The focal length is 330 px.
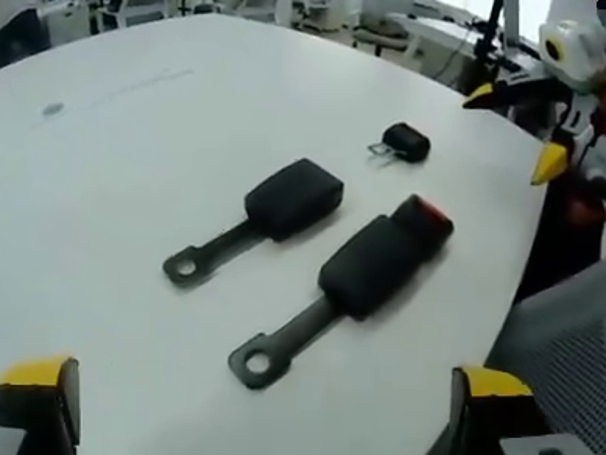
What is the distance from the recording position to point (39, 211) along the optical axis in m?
0.229

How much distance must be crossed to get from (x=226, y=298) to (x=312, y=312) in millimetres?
58

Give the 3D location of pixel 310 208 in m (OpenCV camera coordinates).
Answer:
(0.006, -0.015, 0.260)

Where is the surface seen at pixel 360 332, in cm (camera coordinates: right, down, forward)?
(4.0, 7.0, 21.2)

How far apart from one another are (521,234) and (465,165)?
12.2cm

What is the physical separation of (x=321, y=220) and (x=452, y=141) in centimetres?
28.3

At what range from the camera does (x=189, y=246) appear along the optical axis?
23.3 centimetres

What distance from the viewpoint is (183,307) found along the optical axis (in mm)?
202

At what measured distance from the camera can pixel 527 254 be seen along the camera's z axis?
29.2 centimetres

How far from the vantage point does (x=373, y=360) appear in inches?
7.82

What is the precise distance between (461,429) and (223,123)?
1.232 feet

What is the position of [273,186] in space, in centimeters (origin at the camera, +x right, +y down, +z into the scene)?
(-2.3, -3.3, 26.0)

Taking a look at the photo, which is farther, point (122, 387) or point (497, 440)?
point (122, 387)

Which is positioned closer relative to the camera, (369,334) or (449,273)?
(369,334)

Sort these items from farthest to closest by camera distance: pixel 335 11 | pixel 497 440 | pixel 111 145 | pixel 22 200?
pixel 335 11 > pixel 111 145 > pixel 22 200 > pixel 497 440

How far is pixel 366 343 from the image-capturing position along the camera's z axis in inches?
8.14

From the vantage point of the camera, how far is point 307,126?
0.391m

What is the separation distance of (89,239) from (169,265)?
0.077m

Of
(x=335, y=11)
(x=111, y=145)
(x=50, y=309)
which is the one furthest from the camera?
(x=335, y=11)

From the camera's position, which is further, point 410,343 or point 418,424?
point 410,343

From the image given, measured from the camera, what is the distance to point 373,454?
155mm

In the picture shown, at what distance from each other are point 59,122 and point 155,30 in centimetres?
53.5

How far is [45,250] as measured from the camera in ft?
0.672
